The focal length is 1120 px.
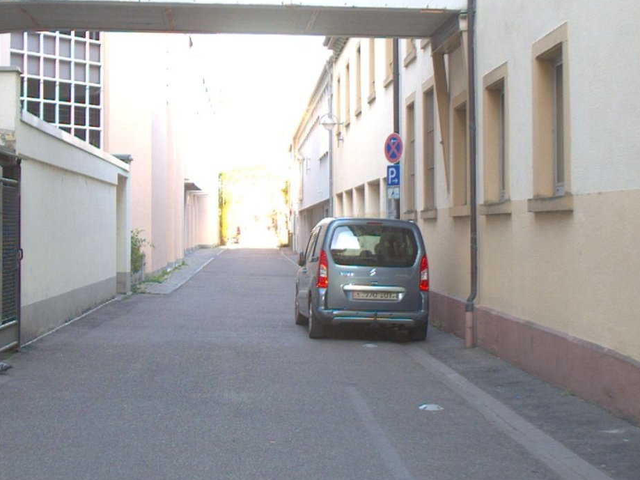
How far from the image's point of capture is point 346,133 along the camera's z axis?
36.9m

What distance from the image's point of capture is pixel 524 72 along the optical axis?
12882 millimetres

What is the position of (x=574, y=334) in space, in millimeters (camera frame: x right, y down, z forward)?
(2478, 880, 11126)

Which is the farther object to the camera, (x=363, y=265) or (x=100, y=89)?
(x=100, y=89)

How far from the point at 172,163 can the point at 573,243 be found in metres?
32.2

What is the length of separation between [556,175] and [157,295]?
17000 millimetres

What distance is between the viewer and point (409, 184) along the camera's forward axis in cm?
2282

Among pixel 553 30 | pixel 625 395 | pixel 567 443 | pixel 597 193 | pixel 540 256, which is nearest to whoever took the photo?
pixel 567 443

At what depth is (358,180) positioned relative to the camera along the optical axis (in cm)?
3316

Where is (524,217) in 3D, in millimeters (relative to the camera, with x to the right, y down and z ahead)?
(2361, -251, 13121)

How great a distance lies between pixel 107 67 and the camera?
32.6 metres

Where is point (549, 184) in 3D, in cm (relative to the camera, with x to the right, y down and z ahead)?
(248, -58, 1223)

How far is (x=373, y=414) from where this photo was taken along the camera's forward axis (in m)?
10.1

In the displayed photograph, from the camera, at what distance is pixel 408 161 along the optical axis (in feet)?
75.0

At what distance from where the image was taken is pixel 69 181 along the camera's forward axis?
18.2 m

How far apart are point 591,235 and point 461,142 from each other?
701 centimetres

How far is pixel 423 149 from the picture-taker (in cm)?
2085

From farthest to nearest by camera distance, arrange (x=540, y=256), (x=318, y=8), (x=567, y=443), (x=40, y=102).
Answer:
(x=40, y=102) > (x=318, y=8) > (x=540, y=256) > (x=567, y=443)

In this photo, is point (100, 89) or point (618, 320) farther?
point (100, 89)

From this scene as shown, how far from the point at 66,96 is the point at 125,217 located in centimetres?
814

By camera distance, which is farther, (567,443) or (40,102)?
(40,102)

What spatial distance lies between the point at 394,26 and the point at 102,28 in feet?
14.5

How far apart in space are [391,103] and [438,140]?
6.67m
